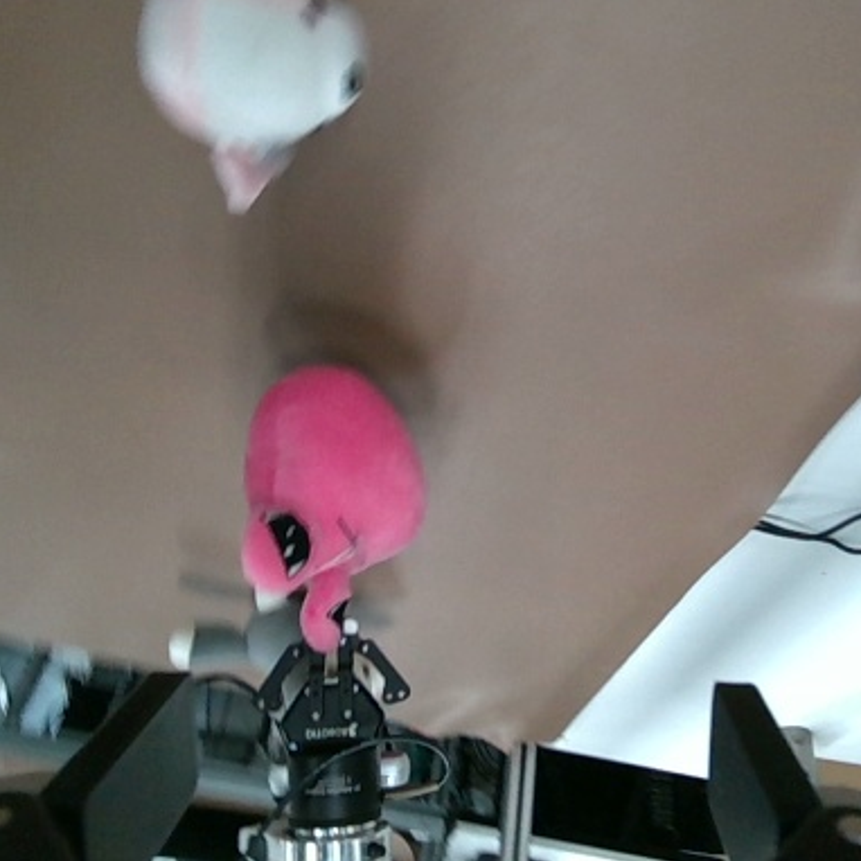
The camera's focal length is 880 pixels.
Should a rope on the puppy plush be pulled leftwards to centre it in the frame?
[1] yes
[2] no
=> 2
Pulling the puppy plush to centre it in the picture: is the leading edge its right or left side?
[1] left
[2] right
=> 2
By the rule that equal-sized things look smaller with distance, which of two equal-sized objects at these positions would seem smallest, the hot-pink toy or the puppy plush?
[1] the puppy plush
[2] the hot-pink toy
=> 2
